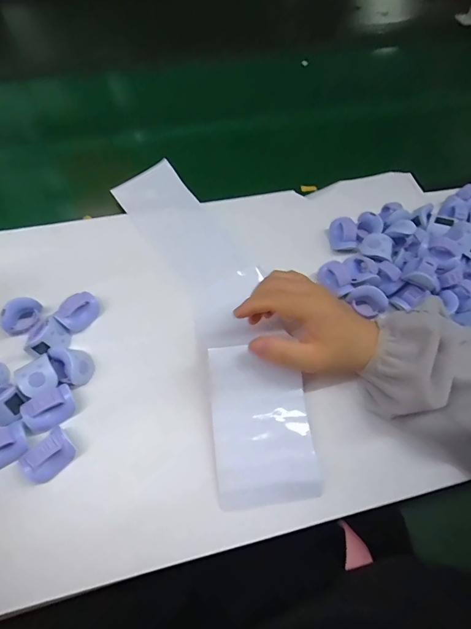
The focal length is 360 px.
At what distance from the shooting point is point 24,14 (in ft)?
3.533

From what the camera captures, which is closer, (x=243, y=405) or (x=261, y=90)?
(x=243, y=405)

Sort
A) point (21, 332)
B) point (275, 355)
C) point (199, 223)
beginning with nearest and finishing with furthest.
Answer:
point (275, 355) → point (21, 332) → point (199, 223)

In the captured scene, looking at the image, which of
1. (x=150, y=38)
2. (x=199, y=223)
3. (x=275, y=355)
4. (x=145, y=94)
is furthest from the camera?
(x=145, y=94)

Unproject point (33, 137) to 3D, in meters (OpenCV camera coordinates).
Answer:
(-0.737, -0.645, 1.307)

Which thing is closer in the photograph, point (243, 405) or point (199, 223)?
point (243, 405)

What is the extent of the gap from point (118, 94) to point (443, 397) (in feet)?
4.441

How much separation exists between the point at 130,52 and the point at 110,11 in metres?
0.104

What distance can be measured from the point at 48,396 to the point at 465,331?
373 mm

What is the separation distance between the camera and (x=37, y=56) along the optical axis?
1.156 metres

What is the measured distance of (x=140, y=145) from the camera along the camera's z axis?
1343 millimetres

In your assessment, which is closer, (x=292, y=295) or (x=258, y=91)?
(x=292, y=295)

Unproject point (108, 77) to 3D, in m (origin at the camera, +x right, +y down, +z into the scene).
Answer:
(-0.416, -0.778, 1.177)

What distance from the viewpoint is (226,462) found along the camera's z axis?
0.307 meters

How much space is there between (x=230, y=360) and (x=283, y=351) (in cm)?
5.1

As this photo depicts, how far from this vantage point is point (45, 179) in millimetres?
1400

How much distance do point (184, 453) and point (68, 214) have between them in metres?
1.390

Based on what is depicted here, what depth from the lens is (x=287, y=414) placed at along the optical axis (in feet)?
1.043

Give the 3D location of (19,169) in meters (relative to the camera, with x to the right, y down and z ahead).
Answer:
(-0.821, -0.550, 1.365)

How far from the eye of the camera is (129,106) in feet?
4.055

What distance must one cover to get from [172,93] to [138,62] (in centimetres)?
12.9

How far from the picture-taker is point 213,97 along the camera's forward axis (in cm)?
123.8

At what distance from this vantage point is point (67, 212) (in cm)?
147.5
